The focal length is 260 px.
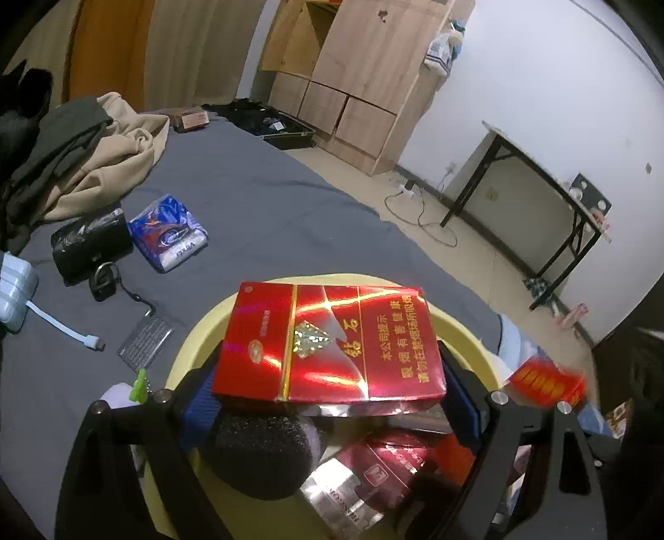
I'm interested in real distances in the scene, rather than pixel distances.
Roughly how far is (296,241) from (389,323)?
0.180 metres

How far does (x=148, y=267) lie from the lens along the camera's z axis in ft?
0.609

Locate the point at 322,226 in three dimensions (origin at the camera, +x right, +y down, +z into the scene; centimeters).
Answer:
(-1.1, -4.9, 28.9)

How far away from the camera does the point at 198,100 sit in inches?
51.69

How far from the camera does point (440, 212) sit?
1.622 m

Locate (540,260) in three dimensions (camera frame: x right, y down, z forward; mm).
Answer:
(1549, -77, 1438)

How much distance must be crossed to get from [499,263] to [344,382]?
1775 mm

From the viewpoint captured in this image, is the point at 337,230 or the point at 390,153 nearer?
the point at 337,230

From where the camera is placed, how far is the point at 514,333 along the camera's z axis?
0.858ft

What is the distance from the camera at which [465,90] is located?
1262 millimetres

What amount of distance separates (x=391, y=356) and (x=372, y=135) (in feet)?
5.375

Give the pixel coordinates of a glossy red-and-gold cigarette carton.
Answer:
[329, 342]

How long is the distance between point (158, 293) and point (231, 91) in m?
1.980

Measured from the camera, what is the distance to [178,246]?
0.200 meters

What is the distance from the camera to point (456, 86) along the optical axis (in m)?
1.283

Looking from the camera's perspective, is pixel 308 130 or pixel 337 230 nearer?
pixel 337 230

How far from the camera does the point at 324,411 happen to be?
0.083m

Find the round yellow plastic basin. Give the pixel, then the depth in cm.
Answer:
(199, 338), 12.8 cm

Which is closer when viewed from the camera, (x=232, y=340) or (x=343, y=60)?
(x=232, y=340)
